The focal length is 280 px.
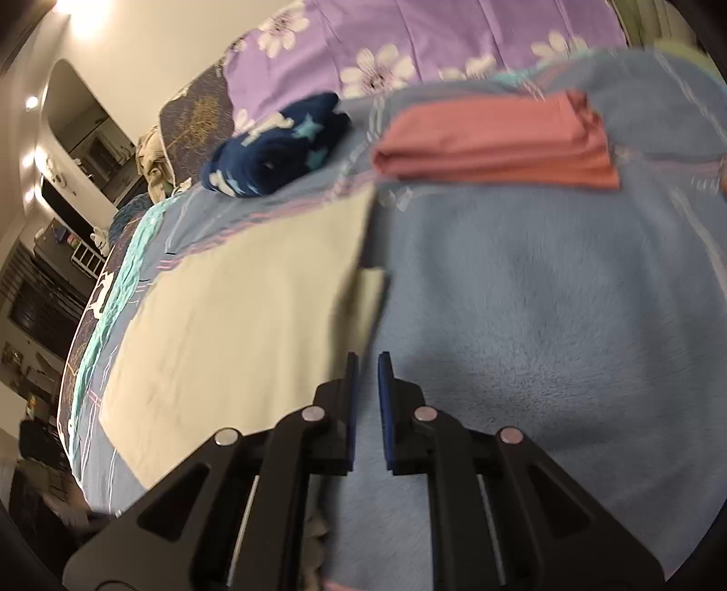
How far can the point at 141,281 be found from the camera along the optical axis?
1.989 ft

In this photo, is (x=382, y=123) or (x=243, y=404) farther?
(x=382, y=123)

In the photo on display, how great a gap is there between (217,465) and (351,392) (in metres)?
0.051

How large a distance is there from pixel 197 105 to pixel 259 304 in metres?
1.246

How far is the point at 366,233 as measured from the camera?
21.8 cm

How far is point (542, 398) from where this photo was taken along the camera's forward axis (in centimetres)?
9.8

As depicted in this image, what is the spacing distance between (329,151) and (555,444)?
0.454 m

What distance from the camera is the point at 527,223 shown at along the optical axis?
15.1 cm

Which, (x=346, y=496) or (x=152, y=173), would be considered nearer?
(x=346, y=496)

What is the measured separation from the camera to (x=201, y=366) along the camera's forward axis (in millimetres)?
219

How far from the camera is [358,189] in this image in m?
0.261

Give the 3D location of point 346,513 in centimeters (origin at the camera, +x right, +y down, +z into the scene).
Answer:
(-0.9, 11.6, 10.9)

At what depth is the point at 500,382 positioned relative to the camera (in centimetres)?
11.4

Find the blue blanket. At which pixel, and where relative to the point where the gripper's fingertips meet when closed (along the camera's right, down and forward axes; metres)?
(545, 296), offset (0.092, -0.033, -0.007)

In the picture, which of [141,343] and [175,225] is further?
[175,225]

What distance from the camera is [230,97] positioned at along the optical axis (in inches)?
32.94

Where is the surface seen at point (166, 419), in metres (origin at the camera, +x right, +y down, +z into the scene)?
(-0.196, 0.129, 0.202)

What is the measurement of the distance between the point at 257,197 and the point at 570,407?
0.456 meters

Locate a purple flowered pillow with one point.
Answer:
[409, 41]
